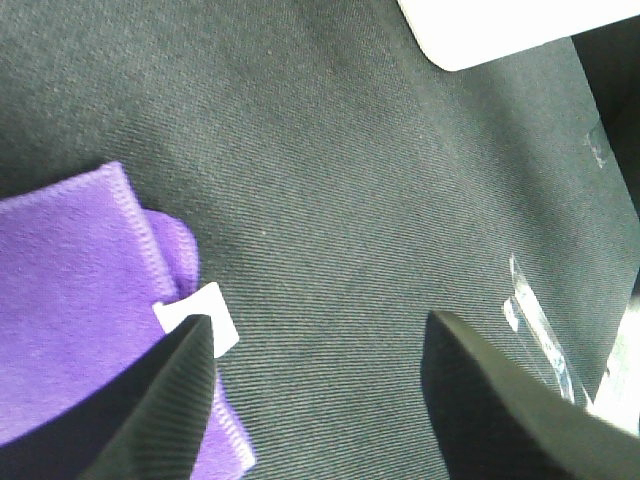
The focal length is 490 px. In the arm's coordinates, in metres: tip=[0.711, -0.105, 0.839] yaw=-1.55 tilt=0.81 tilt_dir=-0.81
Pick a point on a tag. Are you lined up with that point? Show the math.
Tag: pixel (222, 327)
Going straight down, the gripper lands at: (155, 323)
Offset right in the image ≈ 0.028 m
Offset up in the image ≈ -0.003 m
Image right, in the arm's axes = (cos(yaw), sin(yaw)) = (cos(-1.55), sin(-1.55)) = (0.021, -1.000)
Image up, in the arm's axes = (-sin(yaw), cos(yaw)) = (1.000, 0.021)
Move = offset right · image right + offset up · image up = 0.028 · (0.021, -1.000) + (-0.003) · (1.000, 0.021) = (-0.002, -0.028) m
Goal = tip + move = (0.711, -0.105) + (-0.002, -0.028) = (0.709, -0.133) m
Length of the move = √((-0.002)² + (-0.028)²) = 0.028 m
Lined up (within 0.02 m)? 0.028 ≥ 0.02, so no
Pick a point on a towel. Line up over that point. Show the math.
Towel: pixel (70, 301)
Going straight down, the gripper lands at: (155, 323)
Offset right in the image ≈ -0.034 m
Offset up in the image ≈ 0.009 m
Image right, in the arm's axes = (cos(yaw), sin(yaw)) = (cos(-1.55), sin(-1.55)) = (0.021, -1.000)
Image up, in the arm's axes = (-sin(yaw), cos(yaw)) = (1.000, 0.021)
Move = offset right · image right + offset up · image up = -0.034 · (0.021, -1.000) + 0.009 · (1.000, 0.021) = (0.008, 0.034) m
Goal = tip + move = (0.711, -0.105) + (0.008, 0.034) = (0.719, -0.071) m
Length of the move = √(0.008² + 0.034²) = 0.035 m
Lined up already (within 0.02 m)? 0.035 ≥ 0.02, so no
